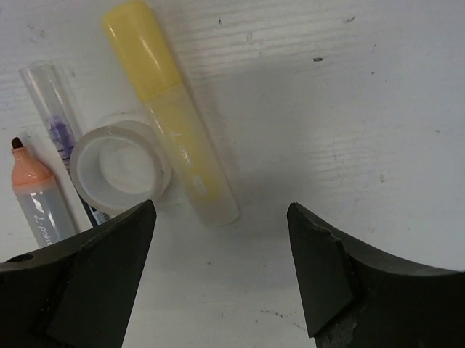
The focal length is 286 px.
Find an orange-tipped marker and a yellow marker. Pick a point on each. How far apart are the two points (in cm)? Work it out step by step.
Orange-tipped marker: pixel (40, 199), depth ≈ 16.9 cm
Yellow marker: pixel (175, 116), depth ≈ 14.3 cm
Offset in the image plane ≈ 9.7 cm
Depth offset = 16.9 - 14.3 = 2.6 cm
Total distance = √(offset in the image plane² + depth offset²) = √(9.7² + 2.6²) = 10.0 cm
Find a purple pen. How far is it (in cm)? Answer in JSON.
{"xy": [54, 109], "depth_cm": 15.9}
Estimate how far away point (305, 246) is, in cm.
11.8
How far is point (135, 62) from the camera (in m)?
0.134
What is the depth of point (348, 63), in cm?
14.2
